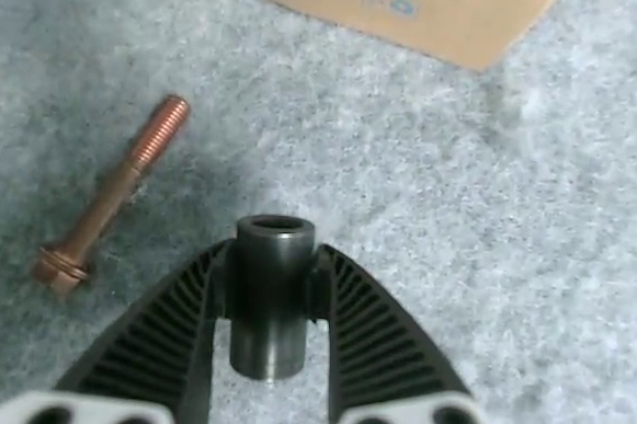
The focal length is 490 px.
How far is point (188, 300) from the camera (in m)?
0.100
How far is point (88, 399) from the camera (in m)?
0.071
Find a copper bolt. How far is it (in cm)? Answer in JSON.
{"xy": [60, 268], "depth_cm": 15.2}
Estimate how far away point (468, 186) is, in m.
0.175
